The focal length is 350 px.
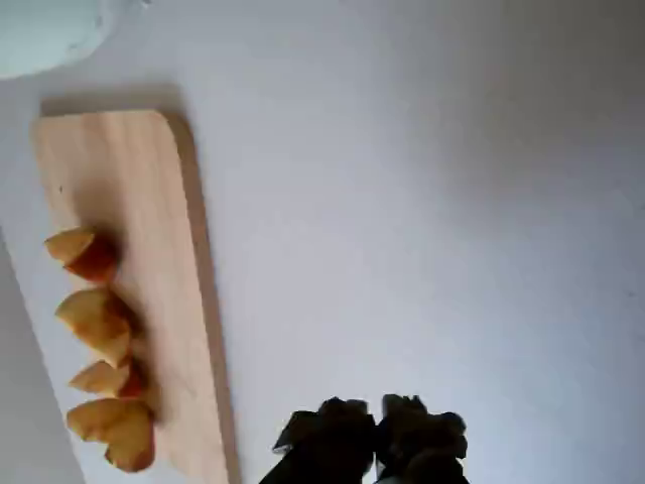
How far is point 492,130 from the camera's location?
0.092 metres

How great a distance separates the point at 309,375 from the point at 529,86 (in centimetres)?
13.3

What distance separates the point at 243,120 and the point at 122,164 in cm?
7.9

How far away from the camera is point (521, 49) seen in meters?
0.083

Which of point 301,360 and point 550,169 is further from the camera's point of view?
point 301,360

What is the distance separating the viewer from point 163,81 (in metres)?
0.151

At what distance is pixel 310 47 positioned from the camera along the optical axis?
0.366 feet

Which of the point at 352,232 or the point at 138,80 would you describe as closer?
the point at 352,232

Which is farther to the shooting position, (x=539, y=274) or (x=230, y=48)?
(x=230, y=48)

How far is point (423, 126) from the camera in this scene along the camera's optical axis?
101mm

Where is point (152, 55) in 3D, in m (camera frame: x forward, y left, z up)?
(0.150, 0.061, 0.089)

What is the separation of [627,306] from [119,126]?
0.202 m

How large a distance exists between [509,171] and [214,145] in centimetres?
10.9

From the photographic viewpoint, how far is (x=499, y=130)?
0.091 meters

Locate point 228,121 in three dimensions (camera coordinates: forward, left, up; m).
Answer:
(0.139, 0.026, 0.057)

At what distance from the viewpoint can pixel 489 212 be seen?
0.324ft

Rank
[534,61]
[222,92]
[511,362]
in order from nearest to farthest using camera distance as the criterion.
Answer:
[534,61] → [511,362] → [222,92]

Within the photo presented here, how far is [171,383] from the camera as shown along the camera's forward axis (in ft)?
0.737

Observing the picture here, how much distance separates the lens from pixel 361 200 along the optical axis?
0.391 feet

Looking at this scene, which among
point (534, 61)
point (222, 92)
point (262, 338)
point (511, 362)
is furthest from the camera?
point (262, 338)

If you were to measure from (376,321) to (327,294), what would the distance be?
0.072 ft

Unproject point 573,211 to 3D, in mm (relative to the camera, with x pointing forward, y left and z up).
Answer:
(88, -70, 13)

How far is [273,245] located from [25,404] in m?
0.418
